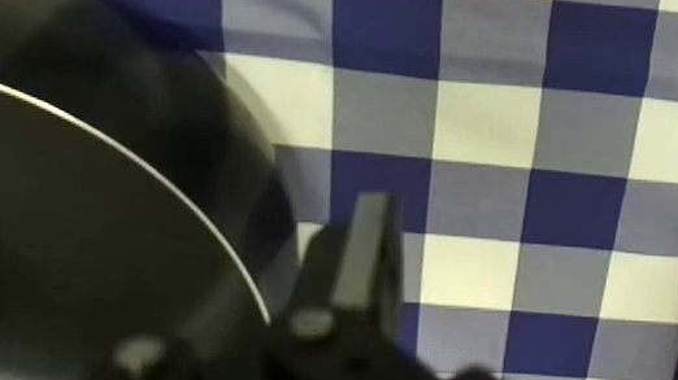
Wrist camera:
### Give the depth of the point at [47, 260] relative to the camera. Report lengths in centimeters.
45.2 cm.

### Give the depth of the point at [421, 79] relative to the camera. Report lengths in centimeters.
39.7 cm.

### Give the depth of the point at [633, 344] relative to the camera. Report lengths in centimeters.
46.6 cm.

